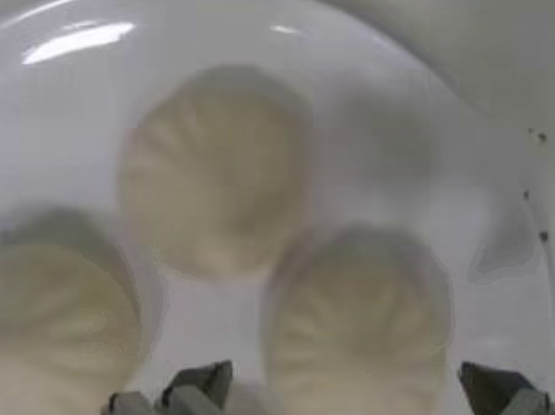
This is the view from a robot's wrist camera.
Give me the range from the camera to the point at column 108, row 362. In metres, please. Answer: 0.248 metres
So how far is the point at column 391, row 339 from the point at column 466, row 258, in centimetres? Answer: 4.9 centimetres
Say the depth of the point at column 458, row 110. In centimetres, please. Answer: 26.2 centimetres
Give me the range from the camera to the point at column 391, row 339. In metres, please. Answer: 0.266 metres
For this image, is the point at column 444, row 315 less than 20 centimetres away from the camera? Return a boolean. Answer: false
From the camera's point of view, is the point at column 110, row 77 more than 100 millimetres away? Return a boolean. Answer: true
